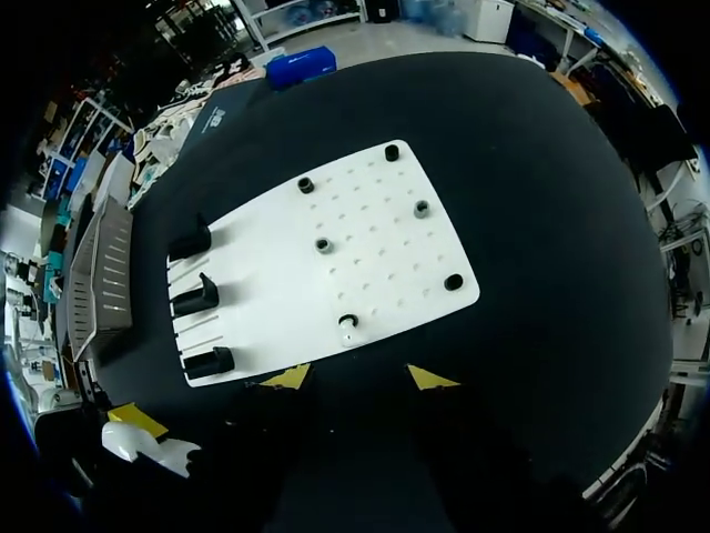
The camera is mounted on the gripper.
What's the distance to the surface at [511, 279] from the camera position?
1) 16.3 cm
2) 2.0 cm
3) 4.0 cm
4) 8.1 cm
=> 1
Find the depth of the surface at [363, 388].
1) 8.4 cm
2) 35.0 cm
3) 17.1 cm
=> 3
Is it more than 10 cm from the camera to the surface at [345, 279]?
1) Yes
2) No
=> 1
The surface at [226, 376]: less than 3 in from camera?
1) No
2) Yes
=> 1
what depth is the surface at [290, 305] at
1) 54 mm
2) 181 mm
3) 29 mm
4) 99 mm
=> 2
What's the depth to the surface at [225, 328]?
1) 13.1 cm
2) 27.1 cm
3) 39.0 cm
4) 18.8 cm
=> 4
